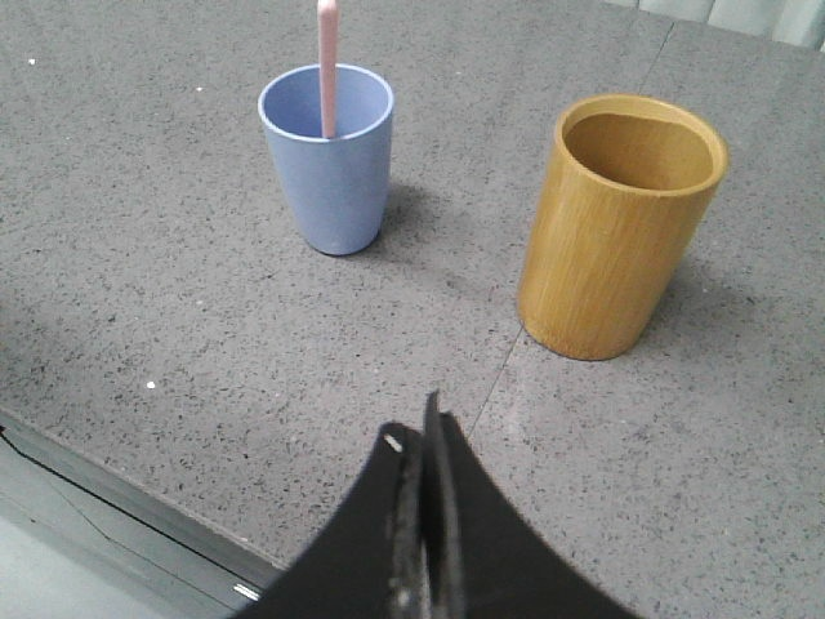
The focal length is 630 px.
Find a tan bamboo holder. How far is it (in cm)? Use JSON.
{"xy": [637, 167], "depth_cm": 35.5}
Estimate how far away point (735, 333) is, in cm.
39.6
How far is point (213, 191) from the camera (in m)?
0.476
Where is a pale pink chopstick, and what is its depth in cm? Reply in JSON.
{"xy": [330, 35], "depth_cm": 27.3}
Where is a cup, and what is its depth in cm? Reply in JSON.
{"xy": [333, 179], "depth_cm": 36.8}
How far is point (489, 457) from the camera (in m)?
0.341
